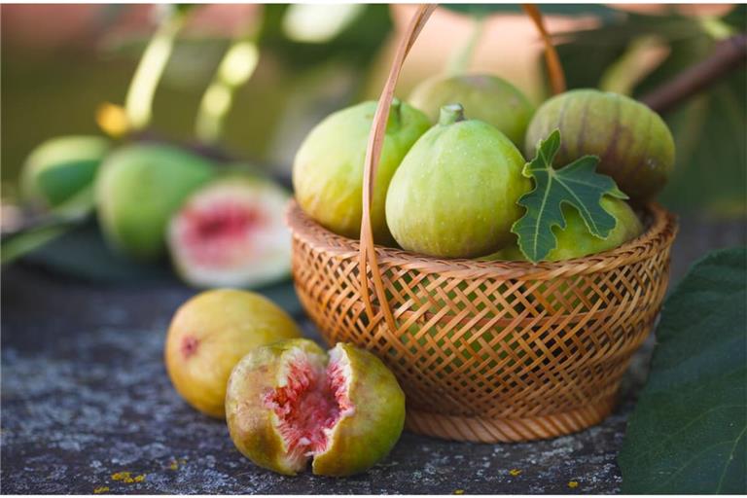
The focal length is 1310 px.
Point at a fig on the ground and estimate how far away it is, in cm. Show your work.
Location: (313, 408)
Edges: (226, 400), (403, 415)
Apparent size = sqrt((403 - 226)^2 + (415 - 400)^2) = 178 px
Real size: about 5.5 cm
Depth = focal length * real size / apparent size = 1310 * 5.5 / 178 = 40.5 cm
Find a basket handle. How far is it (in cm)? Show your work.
Location: (373, 164)
Edges: (368, 313), (417, 7)
Apparent size = sqrt((417 - 368)^2 + (313 - 7)^2) = 310 px
Real size: about 9.5 cm
Depth = focal length * real size / apparent size = 1310 * 9.5 / 310 = 40.1 cm
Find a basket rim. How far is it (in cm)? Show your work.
Location: (492, 268)
Edges: (294, 236), (664, 248)
Apparent size = sqrt((664 - 294)^2 + (248 - 236)^2) = 370 px
Real size: about 11.6 cm
Depth = focal length * real size / apparent size = 1310 * 11.6 / 370 = 41.1 cm
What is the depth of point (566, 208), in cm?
42.0
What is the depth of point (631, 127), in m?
0.43
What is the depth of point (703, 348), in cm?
43.4
